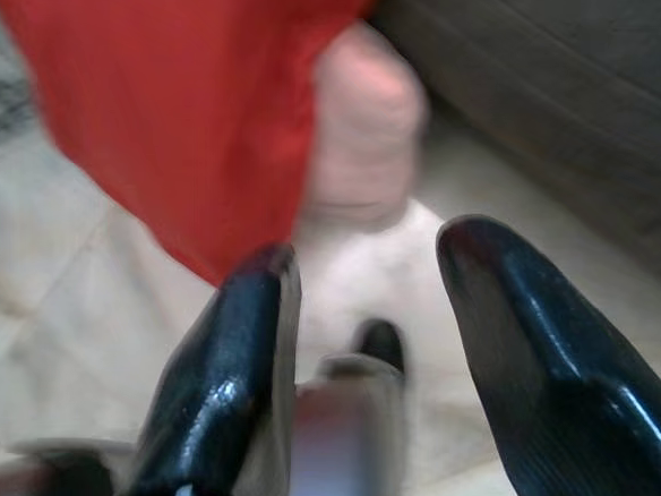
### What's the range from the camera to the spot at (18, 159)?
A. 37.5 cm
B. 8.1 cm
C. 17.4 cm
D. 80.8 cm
D.

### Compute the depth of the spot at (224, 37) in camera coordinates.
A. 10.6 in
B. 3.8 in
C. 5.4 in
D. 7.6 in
A.

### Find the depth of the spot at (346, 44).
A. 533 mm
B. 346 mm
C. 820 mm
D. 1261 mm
B.

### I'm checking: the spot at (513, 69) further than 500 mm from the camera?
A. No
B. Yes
A.

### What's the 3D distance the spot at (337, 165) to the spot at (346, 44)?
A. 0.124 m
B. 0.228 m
A.

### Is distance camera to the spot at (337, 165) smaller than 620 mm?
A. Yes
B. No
A.

